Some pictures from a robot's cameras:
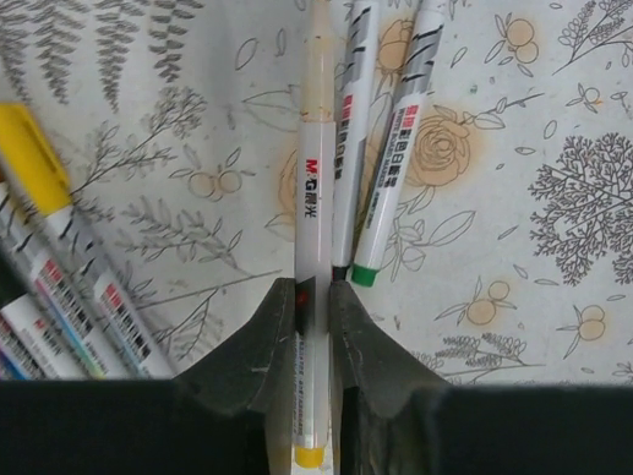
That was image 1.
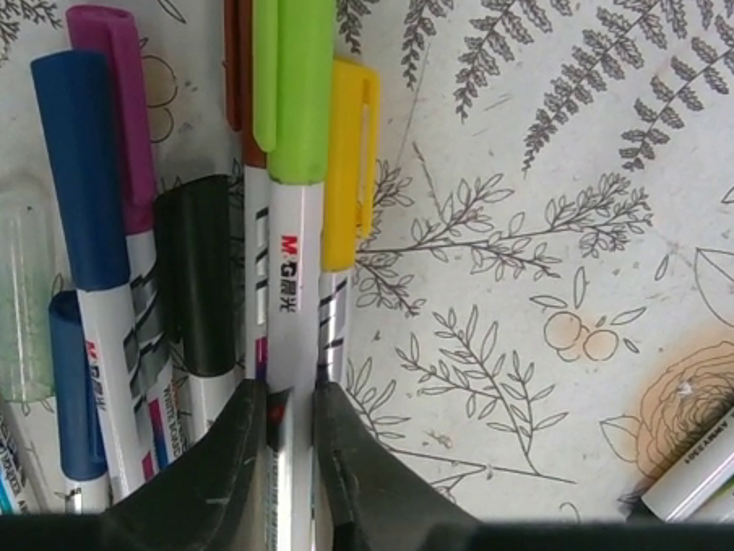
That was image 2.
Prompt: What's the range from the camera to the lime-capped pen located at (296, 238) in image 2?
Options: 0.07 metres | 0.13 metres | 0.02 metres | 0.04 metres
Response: 0.13 metres

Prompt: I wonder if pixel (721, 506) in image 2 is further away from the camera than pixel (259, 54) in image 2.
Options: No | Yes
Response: Yes

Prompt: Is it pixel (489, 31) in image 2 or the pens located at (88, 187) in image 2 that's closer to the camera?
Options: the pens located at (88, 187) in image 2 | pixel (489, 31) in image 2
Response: the pens located at (88, 187) in image 2

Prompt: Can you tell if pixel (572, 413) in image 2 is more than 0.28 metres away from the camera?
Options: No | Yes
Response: No

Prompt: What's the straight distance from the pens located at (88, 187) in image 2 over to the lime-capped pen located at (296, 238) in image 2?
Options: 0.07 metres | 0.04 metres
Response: 0.04 metres

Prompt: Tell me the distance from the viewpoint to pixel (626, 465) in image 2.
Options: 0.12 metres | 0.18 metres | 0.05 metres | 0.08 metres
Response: 0.18 metres

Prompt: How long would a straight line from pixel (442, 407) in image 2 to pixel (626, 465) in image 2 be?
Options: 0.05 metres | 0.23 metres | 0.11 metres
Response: 0.05 metres

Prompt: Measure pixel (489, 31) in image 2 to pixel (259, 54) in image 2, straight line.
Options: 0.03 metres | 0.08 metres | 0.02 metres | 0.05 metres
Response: 0.05 metres

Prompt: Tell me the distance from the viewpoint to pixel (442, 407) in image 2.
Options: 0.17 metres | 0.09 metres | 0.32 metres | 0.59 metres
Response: 0.17 metres

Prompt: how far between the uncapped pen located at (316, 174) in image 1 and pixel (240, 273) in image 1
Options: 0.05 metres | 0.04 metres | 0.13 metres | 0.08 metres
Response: 0.08 metres

